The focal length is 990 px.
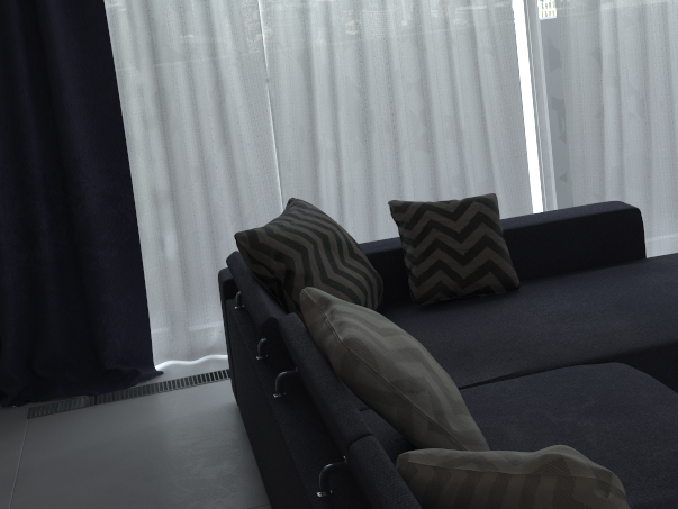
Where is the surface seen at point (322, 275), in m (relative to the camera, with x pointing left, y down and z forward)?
(0.05, 0.06, 3.17)

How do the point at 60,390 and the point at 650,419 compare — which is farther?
the point at 60,390

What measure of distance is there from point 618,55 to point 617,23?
145 mm

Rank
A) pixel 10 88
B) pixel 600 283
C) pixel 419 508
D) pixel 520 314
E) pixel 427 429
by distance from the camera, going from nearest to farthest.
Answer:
pixel 419 508 < pixel 427 429 < pixel 520 314 < pixel 600 283 < pixel 10 88

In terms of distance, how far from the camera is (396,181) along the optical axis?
426cm

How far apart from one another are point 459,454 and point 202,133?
2524 millimetres

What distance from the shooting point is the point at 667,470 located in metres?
2.26

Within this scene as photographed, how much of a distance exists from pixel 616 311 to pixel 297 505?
1.42 metres

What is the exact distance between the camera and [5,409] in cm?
401

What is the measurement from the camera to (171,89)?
3997 mm

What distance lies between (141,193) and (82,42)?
653mm

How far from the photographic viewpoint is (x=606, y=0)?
426 centimetres

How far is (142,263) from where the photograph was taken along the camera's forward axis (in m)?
4.07

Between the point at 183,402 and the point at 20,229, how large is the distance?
922mm

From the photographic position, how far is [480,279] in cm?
351

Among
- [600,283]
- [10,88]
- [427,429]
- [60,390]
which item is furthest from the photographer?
[60,390]

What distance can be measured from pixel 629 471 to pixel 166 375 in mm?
2289

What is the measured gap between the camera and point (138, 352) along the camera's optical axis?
4159 mm

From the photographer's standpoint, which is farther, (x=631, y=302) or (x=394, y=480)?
(x=631, y=302)

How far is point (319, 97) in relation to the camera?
4150 mm

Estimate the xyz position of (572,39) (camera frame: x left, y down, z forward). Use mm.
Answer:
(-1037, -944, 4288)

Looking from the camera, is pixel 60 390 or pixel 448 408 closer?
pixel 448 408

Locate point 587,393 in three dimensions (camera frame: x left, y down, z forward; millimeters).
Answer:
(-658, 363, 2696)
